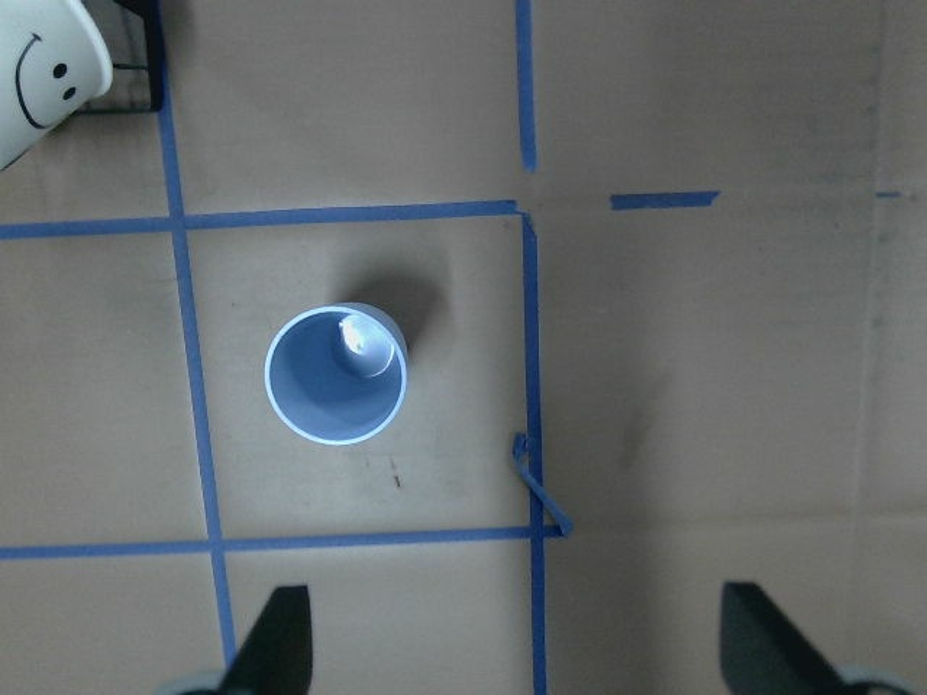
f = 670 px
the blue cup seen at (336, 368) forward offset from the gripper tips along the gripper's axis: 313 millimeters.
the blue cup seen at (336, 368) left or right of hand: Left.
